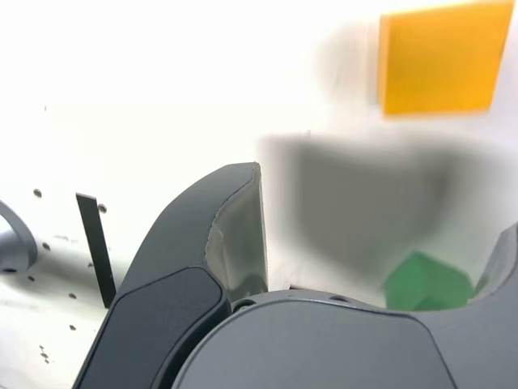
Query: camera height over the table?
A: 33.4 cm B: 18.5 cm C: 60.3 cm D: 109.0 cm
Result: B: 18.5 cm
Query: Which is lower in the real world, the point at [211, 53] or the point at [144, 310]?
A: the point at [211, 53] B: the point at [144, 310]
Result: A: the point at [211, 53]
